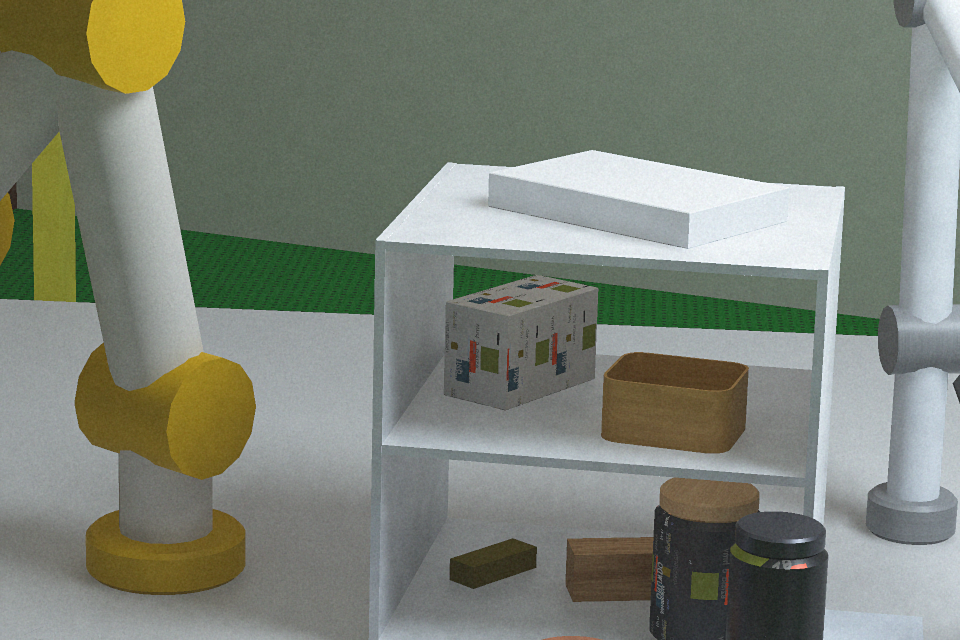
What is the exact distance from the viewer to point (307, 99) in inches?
229.42

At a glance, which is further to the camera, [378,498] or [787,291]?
[787,291]

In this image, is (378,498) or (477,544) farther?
(477,544)

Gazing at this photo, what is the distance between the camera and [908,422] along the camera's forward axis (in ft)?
7.499

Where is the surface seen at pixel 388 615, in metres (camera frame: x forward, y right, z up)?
(2.069, -0.071, -0.229)

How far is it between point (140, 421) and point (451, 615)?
289 millimetres

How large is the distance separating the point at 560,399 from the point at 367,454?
421 mm

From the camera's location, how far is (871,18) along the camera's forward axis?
529.4 cm

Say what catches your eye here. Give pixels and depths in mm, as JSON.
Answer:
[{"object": "box", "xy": [520, 341], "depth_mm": 2084}, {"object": "jar", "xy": [695, 556], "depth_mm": 1997}]

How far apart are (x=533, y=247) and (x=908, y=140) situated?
452 millimetres

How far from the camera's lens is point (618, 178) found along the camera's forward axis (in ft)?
6.746

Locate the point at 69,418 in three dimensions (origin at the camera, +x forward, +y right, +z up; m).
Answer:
(2.583, -0.397, -0.095)

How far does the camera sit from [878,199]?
17.632 feet

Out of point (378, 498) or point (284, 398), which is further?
point (284, 398)

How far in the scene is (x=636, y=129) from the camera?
5.543 metres

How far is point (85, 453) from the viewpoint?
2480mm

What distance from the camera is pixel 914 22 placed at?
2213mm

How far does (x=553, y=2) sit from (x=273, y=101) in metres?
0.704
